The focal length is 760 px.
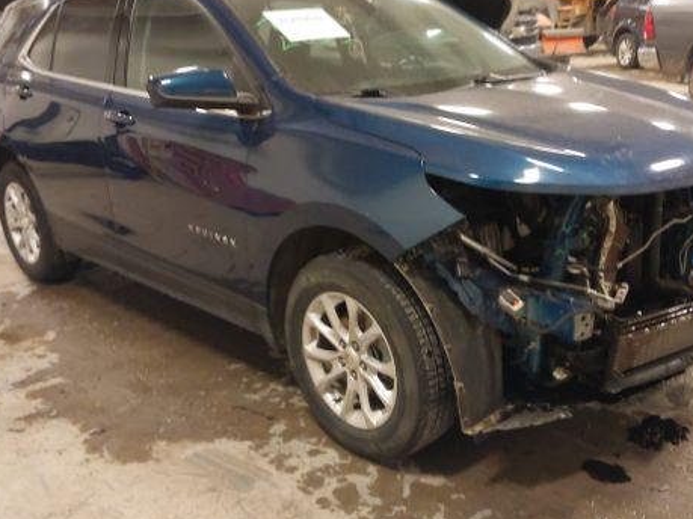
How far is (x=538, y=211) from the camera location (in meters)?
2.29

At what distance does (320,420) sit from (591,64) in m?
12.9

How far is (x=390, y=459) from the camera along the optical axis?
2.54 meters

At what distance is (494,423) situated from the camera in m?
2.25

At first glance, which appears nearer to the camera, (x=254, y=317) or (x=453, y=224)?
(x=453, y=224)

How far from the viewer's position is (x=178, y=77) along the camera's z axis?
8.32 ft

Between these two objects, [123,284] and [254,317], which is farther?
[123,284]

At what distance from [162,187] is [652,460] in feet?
6.83

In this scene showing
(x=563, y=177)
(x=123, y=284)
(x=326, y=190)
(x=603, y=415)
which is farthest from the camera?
(x=123, y=284)

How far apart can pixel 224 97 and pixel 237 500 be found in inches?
51.7

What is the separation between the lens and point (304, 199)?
246cm

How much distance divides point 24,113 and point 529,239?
9.18 feet

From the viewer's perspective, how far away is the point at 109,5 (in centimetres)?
342

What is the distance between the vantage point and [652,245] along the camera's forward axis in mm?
2497

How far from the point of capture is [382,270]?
7.73 ft

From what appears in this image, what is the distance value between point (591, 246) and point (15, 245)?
3.43 metres

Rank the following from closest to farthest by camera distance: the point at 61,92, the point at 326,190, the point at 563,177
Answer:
the point at 563,177
the point at 326,190
the point at 61,92

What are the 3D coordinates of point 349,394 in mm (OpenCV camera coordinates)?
(12, 458, 2602)

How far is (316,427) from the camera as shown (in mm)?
2852

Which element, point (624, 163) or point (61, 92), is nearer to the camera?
point (624, 163)

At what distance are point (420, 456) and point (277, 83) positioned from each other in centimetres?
137

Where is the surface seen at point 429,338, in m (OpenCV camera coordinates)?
(0.25, 0.24, 2.28)

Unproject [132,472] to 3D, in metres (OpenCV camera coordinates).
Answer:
(-0.73, 0.73, 2.67)
